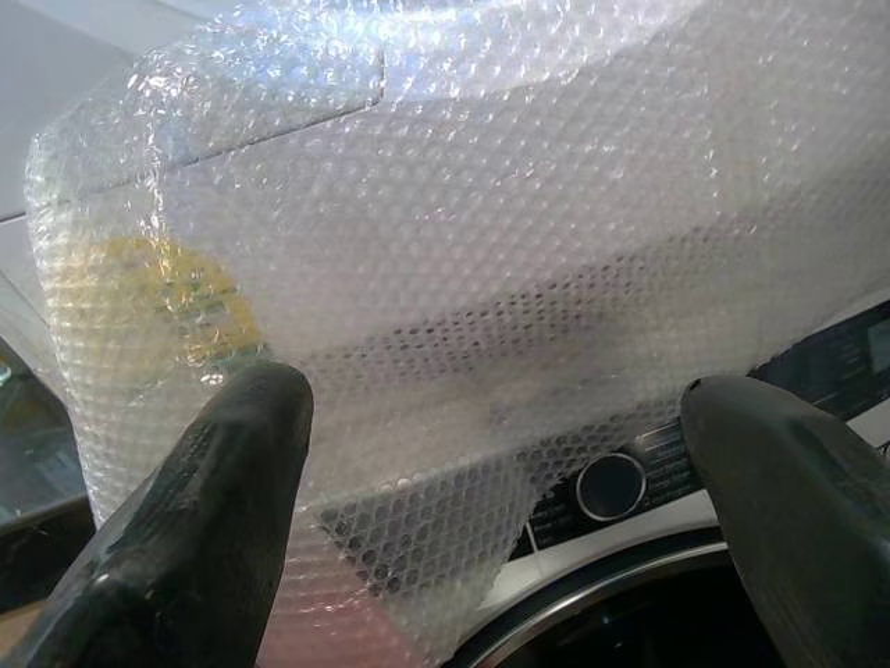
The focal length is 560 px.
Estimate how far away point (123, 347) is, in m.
0.226
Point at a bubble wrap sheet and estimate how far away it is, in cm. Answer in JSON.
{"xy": [505, 219], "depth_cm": 23.8}
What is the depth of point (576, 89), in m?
0.218
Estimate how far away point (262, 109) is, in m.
0.202
